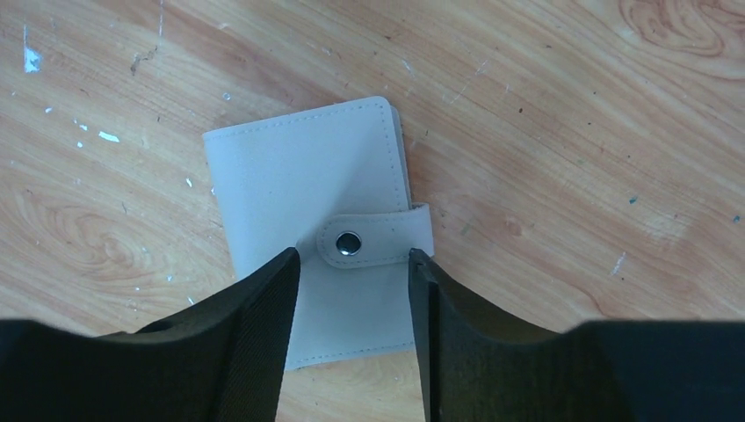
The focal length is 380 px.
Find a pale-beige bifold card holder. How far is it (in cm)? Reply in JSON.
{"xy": [308, 166], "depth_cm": 15.1}
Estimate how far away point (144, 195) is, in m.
0.16
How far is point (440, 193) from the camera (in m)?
0.16
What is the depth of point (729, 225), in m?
0.16
